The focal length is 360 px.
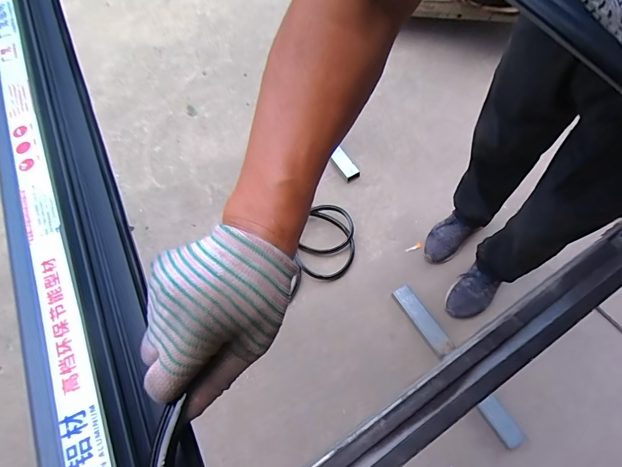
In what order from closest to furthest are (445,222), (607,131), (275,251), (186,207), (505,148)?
(275,251), (607,131), (505,148), (445,222), (186,207)

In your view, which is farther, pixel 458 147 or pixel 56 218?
pixel 458 147

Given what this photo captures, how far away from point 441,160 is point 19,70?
1.25 metres

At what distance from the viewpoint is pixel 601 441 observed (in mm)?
953

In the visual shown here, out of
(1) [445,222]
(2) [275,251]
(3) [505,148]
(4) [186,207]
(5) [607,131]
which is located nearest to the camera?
(2) [275,251]

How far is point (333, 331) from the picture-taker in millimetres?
1077

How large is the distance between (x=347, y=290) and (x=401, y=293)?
0.17 meters

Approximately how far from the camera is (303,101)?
26.7cm

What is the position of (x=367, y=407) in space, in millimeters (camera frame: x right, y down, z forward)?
(165, 503, 1031)

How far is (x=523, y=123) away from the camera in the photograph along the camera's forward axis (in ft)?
2.23

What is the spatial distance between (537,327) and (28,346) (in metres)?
0.38

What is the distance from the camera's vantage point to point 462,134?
4.526 feet

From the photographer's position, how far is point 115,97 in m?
1.59

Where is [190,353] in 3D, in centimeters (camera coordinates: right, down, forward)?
(-7.3, 7.2, 21.8)

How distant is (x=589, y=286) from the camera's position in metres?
0.29

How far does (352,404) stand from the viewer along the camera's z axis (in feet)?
3.39

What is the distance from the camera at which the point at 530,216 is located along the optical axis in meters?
0.66

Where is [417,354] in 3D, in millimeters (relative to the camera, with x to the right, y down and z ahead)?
(317, 356, 1048)

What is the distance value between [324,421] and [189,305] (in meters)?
0.94

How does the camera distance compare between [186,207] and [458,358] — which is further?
[186,207]

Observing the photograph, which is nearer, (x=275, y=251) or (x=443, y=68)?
(x=275, y=251)

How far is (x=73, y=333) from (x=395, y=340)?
0.97m

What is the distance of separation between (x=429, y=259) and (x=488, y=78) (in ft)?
2.71
